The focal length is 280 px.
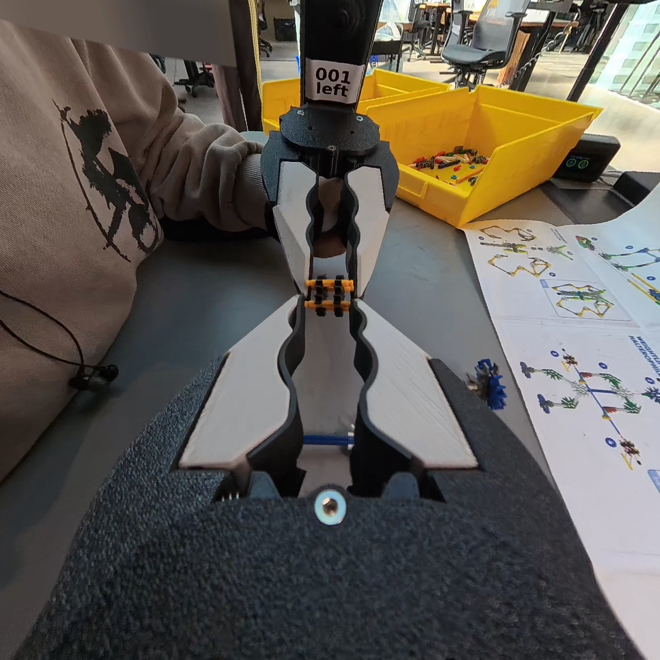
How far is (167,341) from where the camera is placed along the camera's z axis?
0.26 m

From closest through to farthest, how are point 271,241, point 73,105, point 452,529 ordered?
1. point 452,529
2. point 73,105
3. point 271,241

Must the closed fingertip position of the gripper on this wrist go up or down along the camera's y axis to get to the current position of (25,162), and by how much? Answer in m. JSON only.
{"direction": "up", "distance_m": 0.098}

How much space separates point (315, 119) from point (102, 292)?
22.8 cm

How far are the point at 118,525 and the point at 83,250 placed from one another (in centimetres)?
25.1

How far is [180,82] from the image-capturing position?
149.13 inches

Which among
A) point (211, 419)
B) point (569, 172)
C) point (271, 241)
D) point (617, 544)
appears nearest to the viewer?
point (211, 419)

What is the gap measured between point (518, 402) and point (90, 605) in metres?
0.26

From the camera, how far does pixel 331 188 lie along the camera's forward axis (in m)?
0.22

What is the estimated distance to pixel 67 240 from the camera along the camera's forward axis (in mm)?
208

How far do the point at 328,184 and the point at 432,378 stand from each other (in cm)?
18.7

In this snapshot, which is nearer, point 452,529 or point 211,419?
point 452,529

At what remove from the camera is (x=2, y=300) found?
0.567ft

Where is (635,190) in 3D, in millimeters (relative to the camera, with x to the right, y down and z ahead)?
(474, -216, 429)

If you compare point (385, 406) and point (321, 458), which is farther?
point (321, 458)

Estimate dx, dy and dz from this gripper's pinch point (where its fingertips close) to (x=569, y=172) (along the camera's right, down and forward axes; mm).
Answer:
(414, -259, 327)

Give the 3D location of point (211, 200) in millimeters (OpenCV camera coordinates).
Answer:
(-136, -149, 319)

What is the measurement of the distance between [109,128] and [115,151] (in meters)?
0.02

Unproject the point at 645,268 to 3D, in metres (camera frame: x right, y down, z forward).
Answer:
(0.359, -0.069, 0.315)

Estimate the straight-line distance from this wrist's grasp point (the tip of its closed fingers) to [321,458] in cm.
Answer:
11.2

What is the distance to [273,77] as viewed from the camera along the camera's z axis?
13.518ft

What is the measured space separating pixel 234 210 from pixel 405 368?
1.014 ft

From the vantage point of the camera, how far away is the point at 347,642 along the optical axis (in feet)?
0.12

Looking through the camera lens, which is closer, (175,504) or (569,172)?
(175,504)

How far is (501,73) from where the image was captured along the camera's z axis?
357.9 cm

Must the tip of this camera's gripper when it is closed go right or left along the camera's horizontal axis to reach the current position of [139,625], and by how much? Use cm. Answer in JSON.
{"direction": "left", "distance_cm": 2.7}

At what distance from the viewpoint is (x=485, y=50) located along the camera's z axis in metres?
2.64
